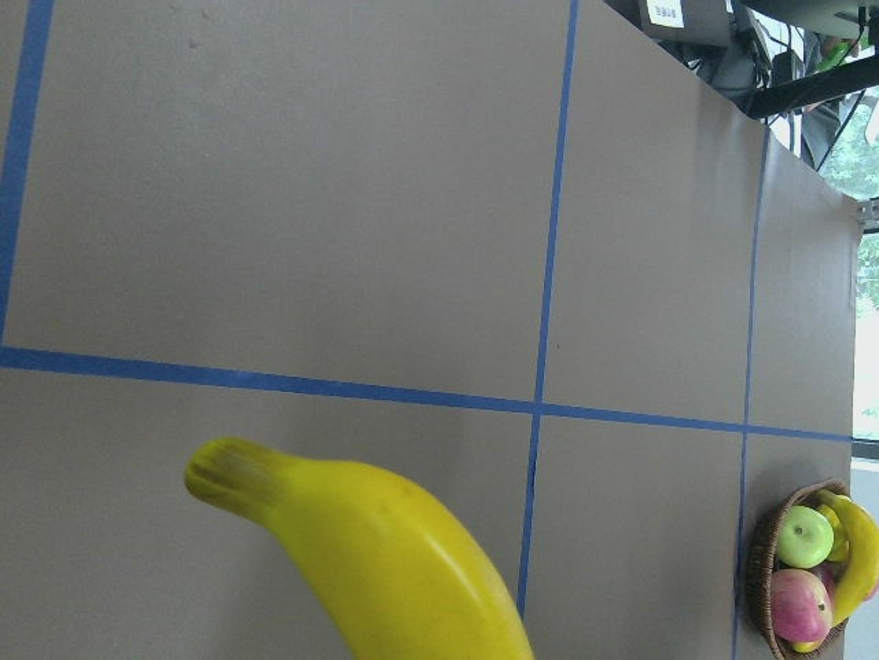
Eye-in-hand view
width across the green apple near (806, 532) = 6 cm.
